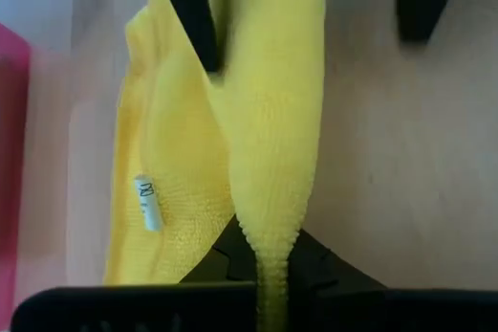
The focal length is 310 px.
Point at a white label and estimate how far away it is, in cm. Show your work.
Location: (147, 203)
Endpoints: (141, 175), (155, 231)
Span in the image = √((155 - 141)² + (231 - 175)²) = 58 px
Actual span ≈ 2.5 cm
Depth = focal length × actual span / span in the image = 310 × 2.5 / 58 = 13.4 cm
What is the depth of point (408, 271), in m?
0.099
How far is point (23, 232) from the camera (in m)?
0.219
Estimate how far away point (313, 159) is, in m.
0.087
